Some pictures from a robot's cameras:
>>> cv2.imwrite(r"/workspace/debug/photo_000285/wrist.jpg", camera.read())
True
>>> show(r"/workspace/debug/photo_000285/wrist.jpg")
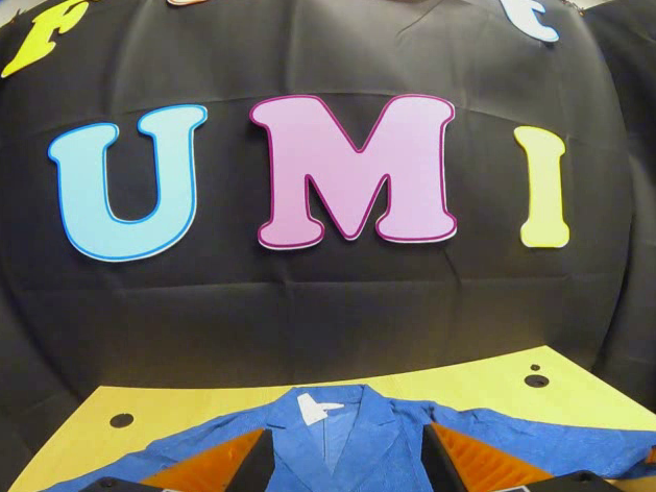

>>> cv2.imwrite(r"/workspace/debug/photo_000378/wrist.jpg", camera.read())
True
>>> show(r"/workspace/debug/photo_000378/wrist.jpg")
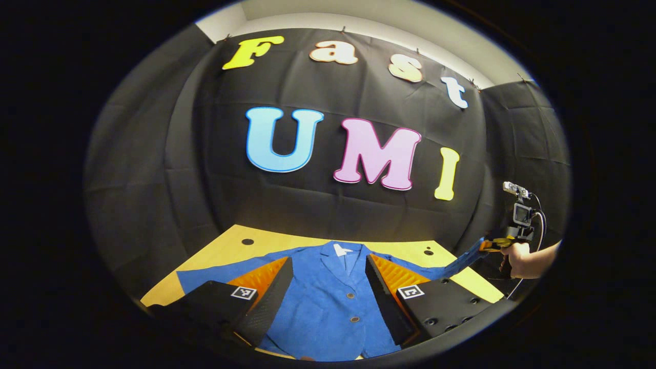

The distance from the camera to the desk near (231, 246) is 558 mm.
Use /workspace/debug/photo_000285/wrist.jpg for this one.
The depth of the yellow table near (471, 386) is 587 mm.
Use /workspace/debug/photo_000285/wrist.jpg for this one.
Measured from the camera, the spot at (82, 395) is 612 mm away.
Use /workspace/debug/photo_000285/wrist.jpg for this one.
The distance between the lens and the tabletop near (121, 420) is 495 mm.
